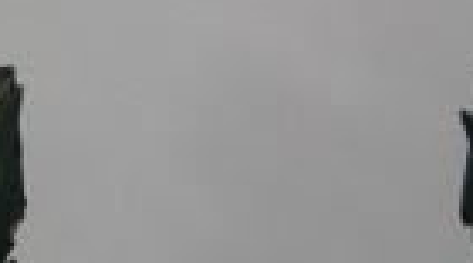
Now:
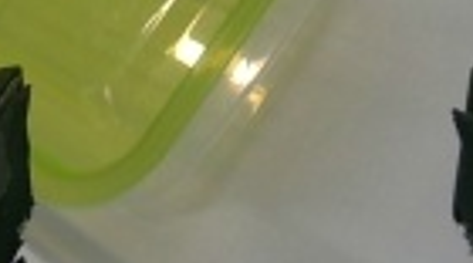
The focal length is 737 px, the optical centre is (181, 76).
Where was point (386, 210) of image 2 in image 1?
[377, 145]
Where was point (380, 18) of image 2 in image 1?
out of view
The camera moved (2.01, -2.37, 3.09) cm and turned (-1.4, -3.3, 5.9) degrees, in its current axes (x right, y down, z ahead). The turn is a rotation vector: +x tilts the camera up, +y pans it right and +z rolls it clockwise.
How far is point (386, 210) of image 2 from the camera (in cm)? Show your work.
Same point in image 1: (377, 145)
Lens distortion: small
Without the rotation = (377, 145) rotated by (1.4, 3.3, -5.9) degrees = (428, 105)
Disparity in y = 105 − 210 = -105 px
Pixels from centre = 105 − 76 = 29 px
Depth = (focal length × move down − pixels from centre × move ahead) ÷ disparity = (737 × (-2.37) − 29 × 3.09) ÷ (-105) = (-1746.69 − 89.61) ÷ (-105) = -1836.3 ÷ (-105) = 17.5 cm
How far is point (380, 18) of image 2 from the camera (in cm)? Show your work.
Same point in image 1: out of view, so can't triangulate
Depth ≈ 19.8 cm
